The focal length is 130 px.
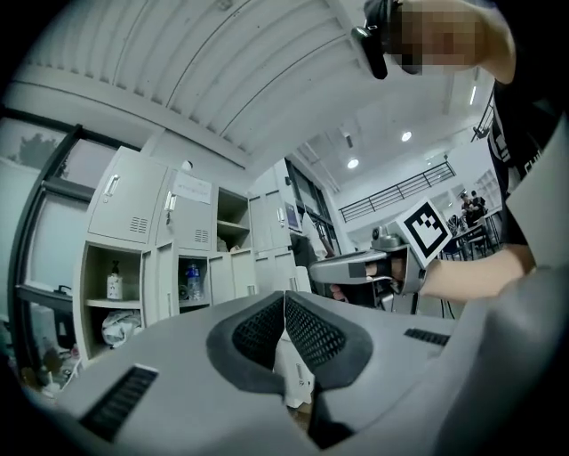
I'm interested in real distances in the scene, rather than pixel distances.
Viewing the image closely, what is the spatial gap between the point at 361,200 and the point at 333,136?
3370 millimetres

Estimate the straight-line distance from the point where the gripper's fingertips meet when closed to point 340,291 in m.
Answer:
0.12

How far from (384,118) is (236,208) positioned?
248.79 inches

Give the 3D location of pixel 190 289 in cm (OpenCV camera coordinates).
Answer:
(-46.8, 31.8, 55.8)

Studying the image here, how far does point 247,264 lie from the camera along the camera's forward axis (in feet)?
1.78

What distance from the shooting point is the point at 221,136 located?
1.44m

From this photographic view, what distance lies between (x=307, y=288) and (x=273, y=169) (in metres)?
2.21

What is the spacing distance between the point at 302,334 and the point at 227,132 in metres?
1.95

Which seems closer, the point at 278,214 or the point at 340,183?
the point at 278,214

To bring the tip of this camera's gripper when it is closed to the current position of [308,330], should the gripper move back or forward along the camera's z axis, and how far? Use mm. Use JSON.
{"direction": "back", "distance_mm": 36}

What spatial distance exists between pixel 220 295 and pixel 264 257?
1.150 ft

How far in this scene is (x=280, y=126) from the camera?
144.6 centimetres

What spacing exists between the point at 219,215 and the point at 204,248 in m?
0.59

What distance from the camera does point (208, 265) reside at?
1.932 ft

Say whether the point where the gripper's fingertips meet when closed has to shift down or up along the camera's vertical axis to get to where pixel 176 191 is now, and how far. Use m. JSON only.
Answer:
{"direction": "up", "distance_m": 0.221}

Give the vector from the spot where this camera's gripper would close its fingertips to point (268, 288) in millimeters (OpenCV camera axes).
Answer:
(-108, 325, 658)

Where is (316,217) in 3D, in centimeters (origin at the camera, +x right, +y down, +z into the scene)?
(106.5, -25.4, 436.8)

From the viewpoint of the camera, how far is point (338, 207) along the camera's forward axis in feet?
21.86

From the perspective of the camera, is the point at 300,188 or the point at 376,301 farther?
the point at 300,188

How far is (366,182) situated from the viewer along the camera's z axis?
600.6cm

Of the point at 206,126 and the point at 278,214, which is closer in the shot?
the point at 278,214

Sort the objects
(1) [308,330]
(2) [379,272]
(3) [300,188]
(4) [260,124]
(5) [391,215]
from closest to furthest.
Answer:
1. (1) [308,330]
2. (2) [379,272]
3. (4) [260,124]
4. (3) [300,188]
5. (5) [391,215]

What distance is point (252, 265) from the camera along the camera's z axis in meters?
0.54

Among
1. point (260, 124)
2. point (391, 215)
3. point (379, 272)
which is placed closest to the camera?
point (379, 272)

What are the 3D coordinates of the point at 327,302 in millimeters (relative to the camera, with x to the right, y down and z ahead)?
(28, 50, 79)

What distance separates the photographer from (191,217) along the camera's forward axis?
593mm

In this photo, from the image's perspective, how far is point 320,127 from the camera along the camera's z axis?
1307mm
